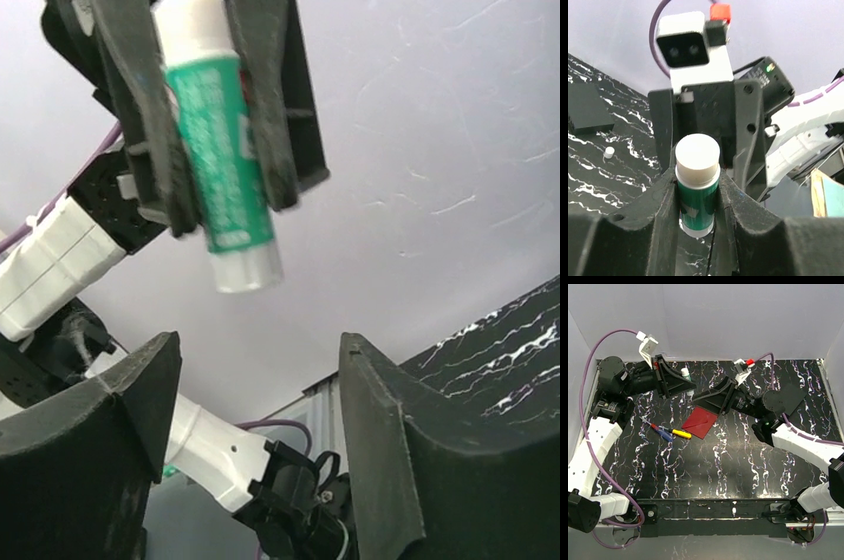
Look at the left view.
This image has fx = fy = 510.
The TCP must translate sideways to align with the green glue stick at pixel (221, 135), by 0.3in left.
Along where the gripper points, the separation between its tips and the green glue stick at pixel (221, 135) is 1.0in.
